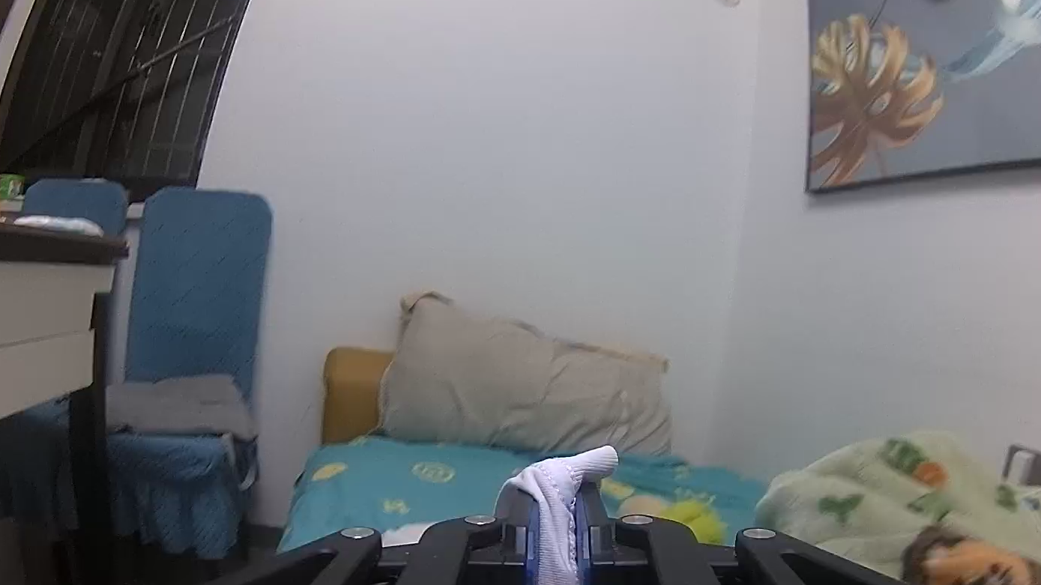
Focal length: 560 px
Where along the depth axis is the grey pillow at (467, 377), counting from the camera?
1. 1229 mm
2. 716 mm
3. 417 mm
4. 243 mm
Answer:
1. 1229 mm
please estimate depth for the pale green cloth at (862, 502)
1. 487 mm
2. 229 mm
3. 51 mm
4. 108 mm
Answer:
1. 487 mm
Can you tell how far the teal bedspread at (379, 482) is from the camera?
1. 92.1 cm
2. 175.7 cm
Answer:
1. 92.1 cm
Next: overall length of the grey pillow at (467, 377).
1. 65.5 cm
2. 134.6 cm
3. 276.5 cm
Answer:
1. 65.5 cm
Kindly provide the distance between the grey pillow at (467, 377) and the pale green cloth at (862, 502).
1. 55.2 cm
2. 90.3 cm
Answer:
2. 90.3 cm
